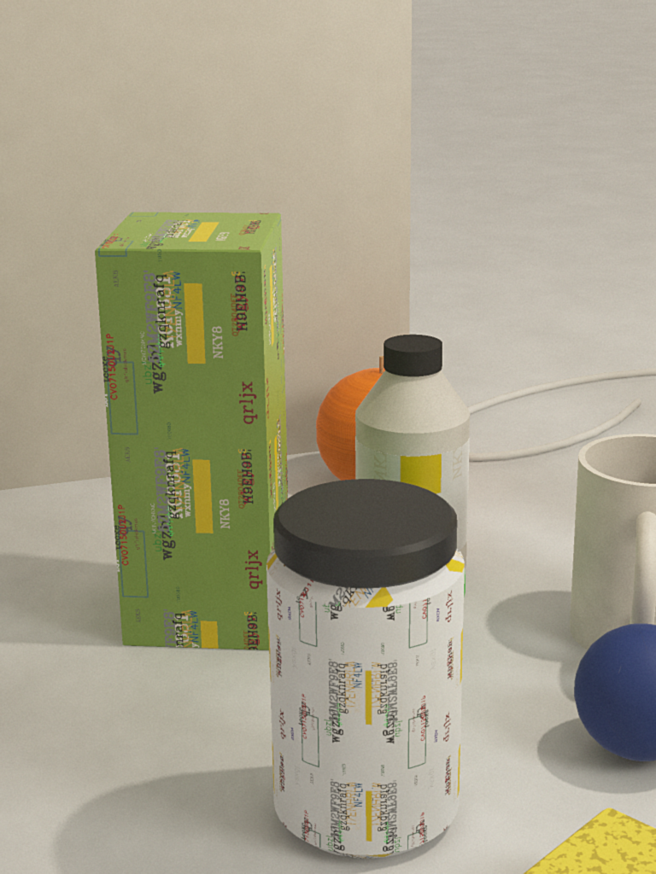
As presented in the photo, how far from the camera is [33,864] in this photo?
57.1 centimetres

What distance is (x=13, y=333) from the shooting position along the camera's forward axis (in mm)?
877

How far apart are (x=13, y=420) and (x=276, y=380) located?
0.246m

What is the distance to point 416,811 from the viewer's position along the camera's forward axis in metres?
0.562

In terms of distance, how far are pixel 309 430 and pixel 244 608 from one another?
25.7 centimetres

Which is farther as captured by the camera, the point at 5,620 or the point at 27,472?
the point at 27,472

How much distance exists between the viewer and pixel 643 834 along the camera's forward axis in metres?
0.528

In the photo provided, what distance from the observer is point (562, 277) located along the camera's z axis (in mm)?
1342

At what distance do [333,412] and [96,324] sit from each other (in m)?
0.151

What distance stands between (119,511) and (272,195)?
0.270 meters

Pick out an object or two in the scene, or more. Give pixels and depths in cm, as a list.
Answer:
- box (194, 422): 68.1 cm
- mug (614, 537): 68.7 cm

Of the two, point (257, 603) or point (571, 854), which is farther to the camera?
point (257, 603)

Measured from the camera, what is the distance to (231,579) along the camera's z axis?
70.8cm

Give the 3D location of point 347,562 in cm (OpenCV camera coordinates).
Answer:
(0.7, 4.4, 52.3)

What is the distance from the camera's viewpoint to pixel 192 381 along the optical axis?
2.210ft

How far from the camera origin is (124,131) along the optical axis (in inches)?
33.65

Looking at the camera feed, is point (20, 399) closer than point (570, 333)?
Yes

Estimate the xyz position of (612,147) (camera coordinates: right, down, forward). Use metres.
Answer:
(0.366, -0.372, 1.927)
